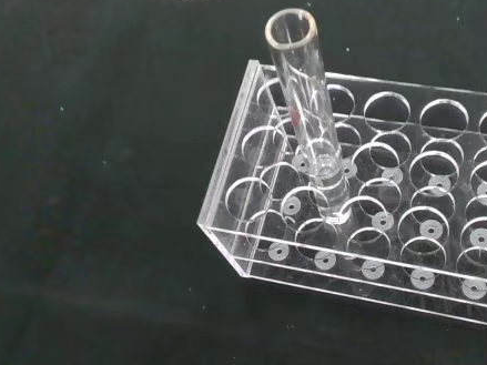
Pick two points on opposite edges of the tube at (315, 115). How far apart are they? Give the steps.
True span ~ 1.6 cm
Edges: (291, 120), (331, 112)
Span in the image = sqrt((331 - 291)**2 + (120 - 112)**2) = 41 px
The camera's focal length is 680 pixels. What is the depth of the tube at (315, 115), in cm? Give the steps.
Distance = focal length * true span / span in the image = 680 * 1.6 / 41 = 26.5 cm
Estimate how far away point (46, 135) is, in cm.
39.1
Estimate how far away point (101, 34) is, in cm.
41.5
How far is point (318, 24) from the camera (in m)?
0.398
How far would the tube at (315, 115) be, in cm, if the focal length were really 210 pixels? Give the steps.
Distance = focal length * true span / span in the image = 210 * 1.6 / 41 = 8.2 cm
